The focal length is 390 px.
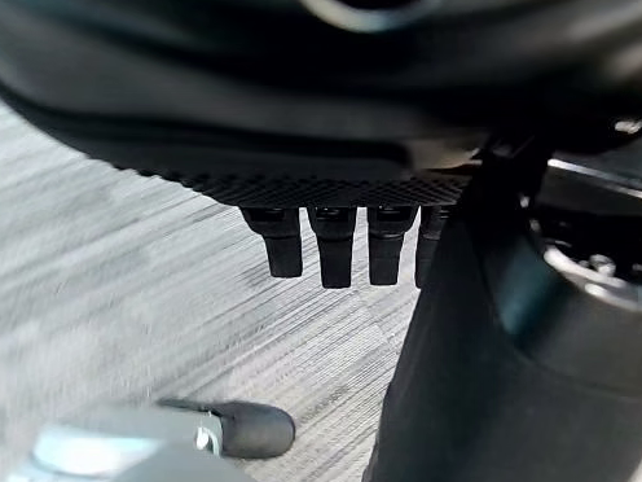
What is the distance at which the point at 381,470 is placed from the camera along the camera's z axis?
3.30 inches

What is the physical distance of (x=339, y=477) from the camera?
1.845 ft

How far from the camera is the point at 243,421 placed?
518 mm

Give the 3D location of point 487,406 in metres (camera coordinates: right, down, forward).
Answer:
(0.026, 0.025, 0.057)

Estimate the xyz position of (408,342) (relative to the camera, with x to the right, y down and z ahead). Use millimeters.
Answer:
(17, 20, 75)

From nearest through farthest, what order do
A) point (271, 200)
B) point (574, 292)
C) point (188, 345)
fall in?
point (574, 292) < point (271, 200) < point (188, 345)

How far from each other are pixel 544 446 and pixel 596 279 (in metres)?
0.03

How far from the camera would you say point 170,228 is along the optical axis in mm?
600

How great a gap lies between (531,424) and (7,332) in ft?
2.18

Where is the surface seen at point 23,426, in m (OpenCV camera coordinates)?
(-0.373, 0.236, 0.539)

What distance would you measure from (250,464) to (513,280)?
597 mm

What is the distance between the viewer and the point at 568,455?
0.184 ft

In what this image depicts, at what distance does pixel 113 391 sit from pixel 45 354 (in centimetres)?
9.8

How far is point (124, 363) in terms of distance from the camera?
567 millimetres

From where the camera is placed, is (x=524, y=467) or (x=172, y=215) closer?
(x=524, y=467)

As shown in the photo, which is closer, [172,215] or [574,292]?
[574,292]

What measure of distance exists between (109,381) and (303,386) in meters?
0.26

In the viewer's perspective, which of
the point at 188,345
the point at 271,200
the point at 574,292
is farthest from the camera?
the point at 188,345

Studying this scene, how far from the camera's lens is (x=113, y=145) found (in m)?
0.07

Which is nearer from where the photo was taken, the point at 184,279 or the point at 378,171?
the point at 378,171

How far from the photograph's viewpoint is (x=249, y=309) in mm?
597

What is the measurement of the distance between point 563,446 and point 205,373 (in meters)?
0.58

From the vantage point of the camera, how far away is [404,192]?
7.9cm
